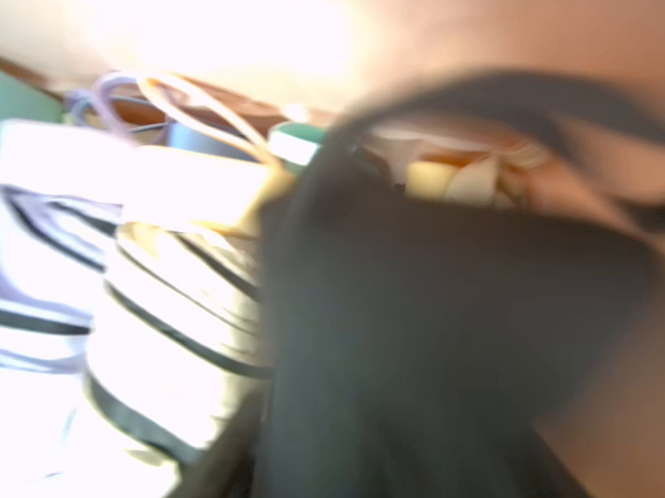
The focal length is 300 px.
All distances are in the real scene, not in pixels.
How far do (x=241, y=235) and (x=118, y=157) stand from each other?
4.9 centimetres

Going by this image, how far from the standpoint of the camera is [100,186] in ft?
0.334

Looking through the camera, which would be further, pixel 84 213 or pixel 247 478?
pixel 84 213

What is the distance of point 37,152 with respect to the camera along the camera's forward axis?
0.336ft

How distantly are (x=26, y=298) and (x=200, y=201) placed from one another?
0.059 m

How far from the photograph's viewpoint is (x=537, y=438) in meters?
0.070

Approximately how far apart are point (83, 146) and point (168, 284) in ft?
0.179

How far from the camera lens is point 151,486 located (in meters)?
0.087

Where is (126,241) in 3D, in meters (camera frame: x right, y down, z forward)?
(-0.060, -0.002, 0.092)

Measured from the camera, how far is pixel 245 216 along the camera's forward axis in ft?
0.312

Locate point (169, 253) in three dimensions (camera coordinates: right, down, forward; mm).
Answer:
(-47, 1, 90)

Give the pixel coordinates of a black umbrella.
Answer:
(393, 322)

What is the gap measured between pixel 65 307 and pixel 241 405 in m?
0.063

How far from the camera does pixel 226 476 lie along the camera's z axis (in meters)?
0.076

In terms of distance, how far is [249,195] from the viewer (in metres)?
0.096

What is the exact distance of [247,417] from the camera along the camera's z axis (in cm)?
8.1
